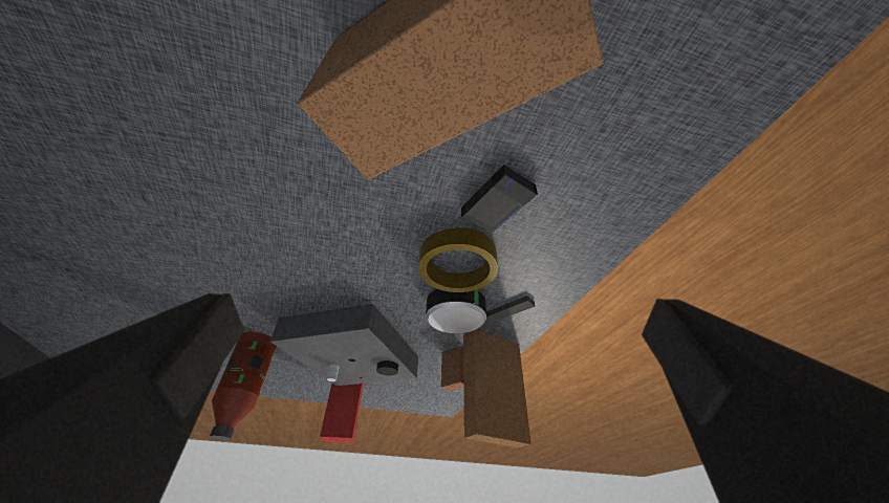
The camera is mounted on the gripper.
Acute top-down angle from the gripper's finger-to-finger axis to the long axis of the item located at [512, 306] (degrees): 42
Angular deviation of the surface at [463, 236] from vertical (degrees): 0
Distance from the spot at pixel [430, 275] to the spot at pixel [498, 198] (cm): 14.2
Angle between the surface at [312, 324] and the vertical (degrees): 0
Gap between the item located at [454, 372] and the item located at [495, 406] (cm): 3.9
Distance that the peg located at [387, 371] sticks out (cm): 1.1
